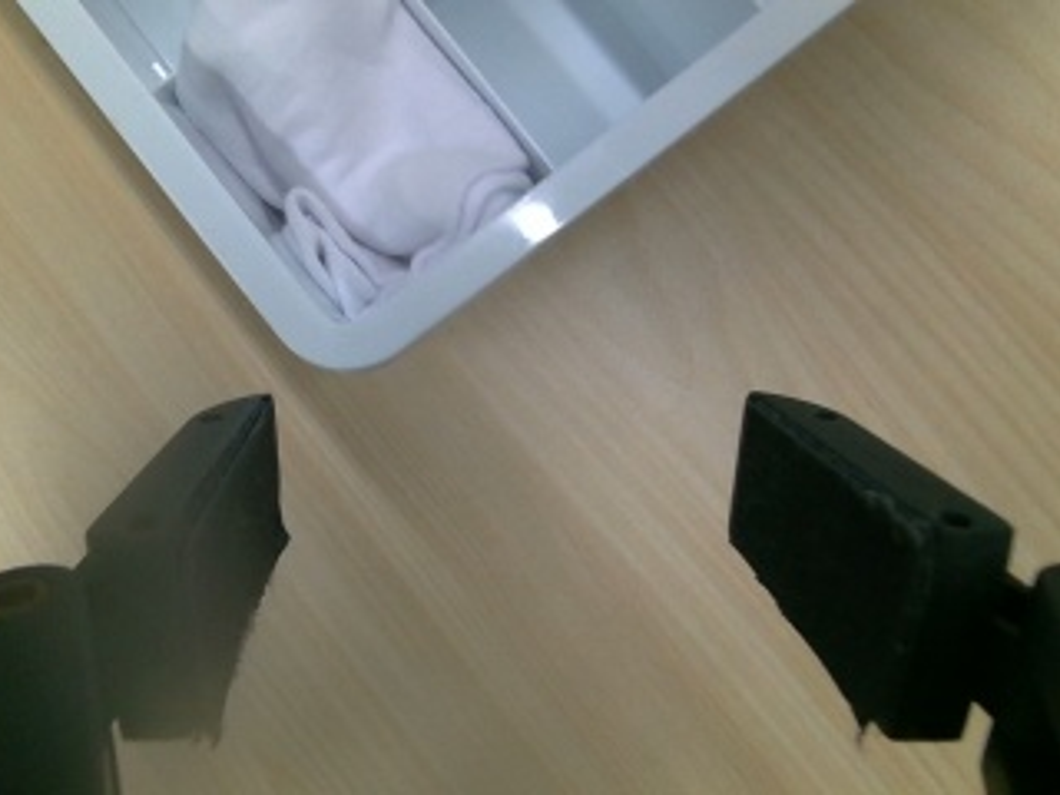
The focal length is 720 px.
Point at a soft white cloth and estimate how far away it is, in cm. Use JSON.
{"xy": [342, 117], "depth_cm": 15.9}
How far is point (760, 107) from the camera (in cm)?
21.4
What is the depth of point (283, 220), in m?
0.17
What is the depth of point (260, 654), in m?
0.22
